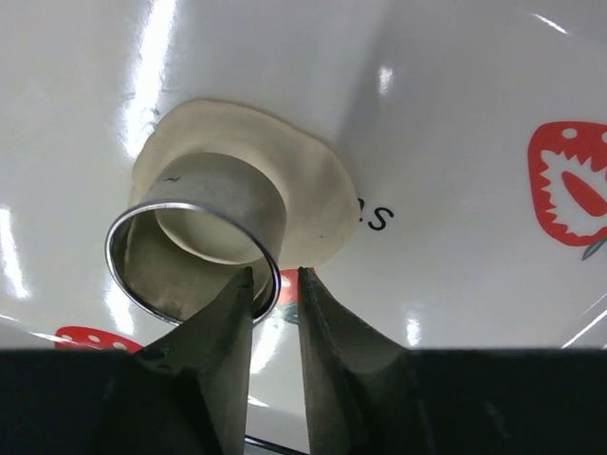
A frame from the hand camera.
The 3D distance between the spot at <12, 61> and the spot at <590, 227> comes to 23.0 centimetres.
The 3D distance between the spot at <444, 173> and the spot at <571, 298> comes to 8.8 centimetres.
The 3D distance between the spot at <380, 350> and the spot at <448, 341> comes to 14.6 centimetres.
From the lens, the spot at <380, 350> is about 7.5 centimetres away.
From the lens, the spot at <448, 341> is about 20.6 centimetres away.
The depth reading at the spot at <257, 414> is 24.9 centimetres.
